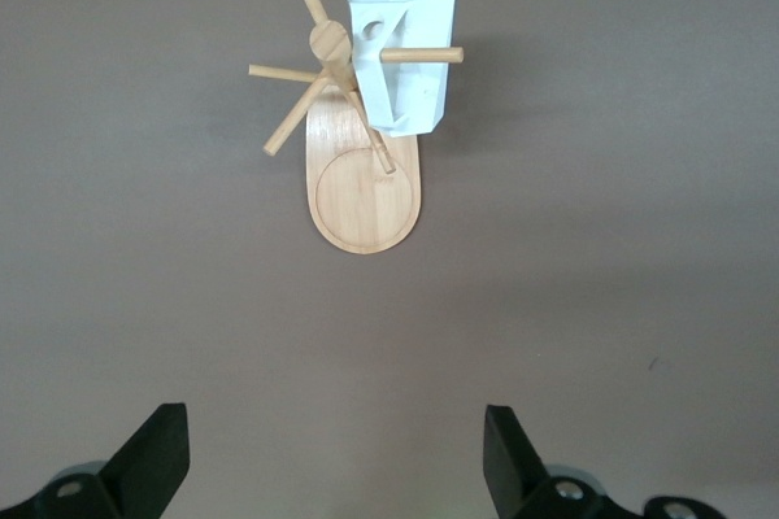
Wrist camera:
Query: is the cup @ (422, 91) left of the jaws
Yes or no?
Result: no
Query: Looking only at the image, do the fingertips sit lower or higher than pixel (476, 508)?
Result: higher
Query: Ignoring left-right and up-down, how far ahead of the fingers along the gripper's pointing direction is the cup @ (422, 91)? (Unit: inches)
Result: 9.3 inches
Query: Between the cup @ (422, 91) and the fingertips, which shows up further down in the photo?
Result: the fingertips
